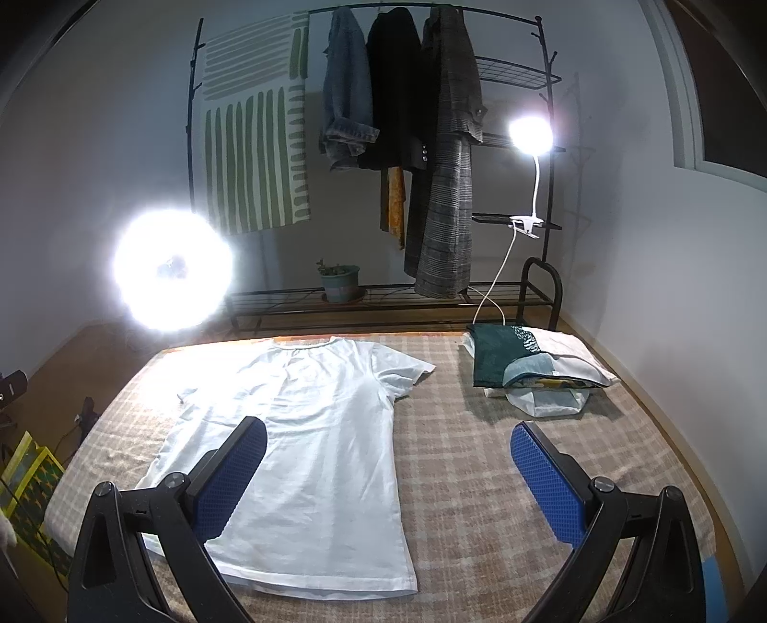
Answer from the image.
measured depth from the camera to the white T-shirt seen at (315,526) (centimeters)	27.5
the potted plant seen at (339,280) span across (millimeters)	131
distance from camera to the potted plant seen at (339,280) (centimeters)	103.9
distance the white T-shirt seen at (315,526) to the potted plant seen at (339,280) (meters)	0.864
